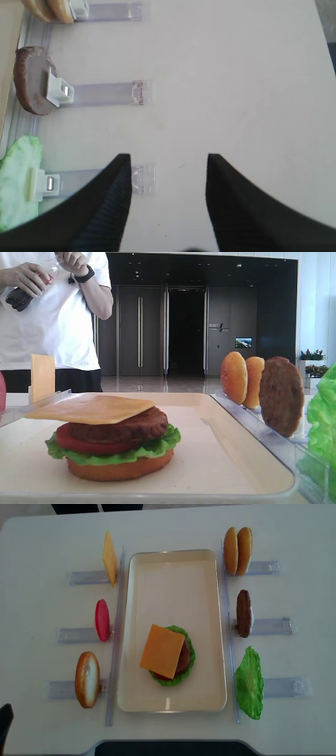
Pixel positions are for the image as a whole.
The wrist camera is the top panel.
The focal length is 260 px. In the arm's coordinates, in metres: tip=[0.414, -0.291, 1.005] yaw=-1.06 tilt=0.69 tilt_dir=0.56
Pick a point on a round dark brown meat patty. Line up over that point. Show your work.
Round dark brown meat patty: pixel (31, 79)
Spot straight below the gripper: (174, 189)
Error right in the image ≈ -0.164 m
Error up in the image ≈ 0.122 m
Image right, in the arm's axes = (cos(yaw), sin(yaw)) = (cos(-1.06), sin(-1.06)) = (0.489, -0.872)
Image up, in the arm's axes = (-sin(yaw), cos(yaw)) = (0.872, 0.489)
Move = error right × image right + error up × image up = -0.164 × (0.489, -0.872) + 0.122 × (0.872, 0.489) = (0.026, 0.203) m
Goal = tip + move = (0.414, -0.291) + (0.026, 0.203) = (0.440, -0.088) m
Length of the move = √(0.026² + 0.203²) = 0.205 m
Lined up already (within 0.02 m)? 0.205 ≥ 0.02, so no
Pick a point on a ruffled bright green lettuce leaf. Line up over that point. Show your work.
Ruffled bright green lettuce leaf: pixel (18, 179)
Spot straight below the gripper: (174, 189)
Error right in the image ≈ -0.161 m
Error up in the image ≈ 0.008 m
Image right, in the arm's axes = (cos(yaw), sin(yaw)) = (cos(-1.06), sin(-1.06)) = (0.489, -0.872)
Image up, in the arm's axes = (-sin(yaw), cos(yaw)) = (0.872, 0.489)
Move = error right × image right + error up × image up = -0.161 × (0.489, -0.872) + 0.008 × (0.872, 0.489) = (-0.072, 0.144) m
Goal = tip + move = (0.414, -0.291) + (-0.072, 0.144) = (0.342, -0.147) m
Length of the move = √((-0.072)² + 0.144²) = 0.161 m
Lined up already (within 0.02 m)? 0.161 ≥ 0.02, so no
